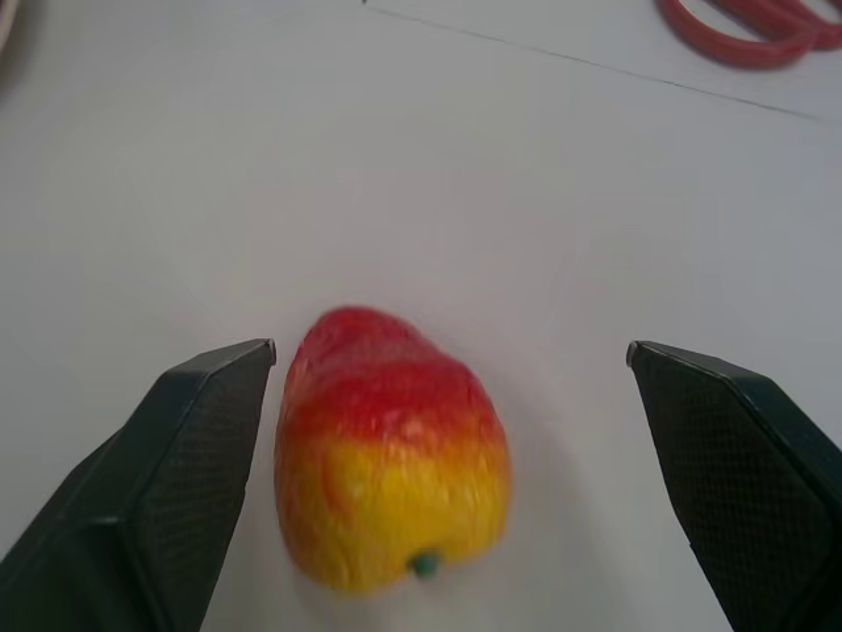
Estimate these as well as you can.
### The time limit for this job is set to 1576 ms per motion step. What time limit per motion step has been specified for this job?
The specified time limit is 1576 ms per motion step.

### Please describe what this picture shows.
A red and yellow artificial-looking fruit with a small green tip rests on a white surface between two dark gripper fingers, with part of a red looped object visible at the upper right.

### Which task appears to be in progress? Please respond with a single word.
Grasping

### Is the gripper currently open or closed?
The gripper is open.

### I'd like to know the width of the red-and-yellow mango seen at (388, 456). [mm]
about 47 mm

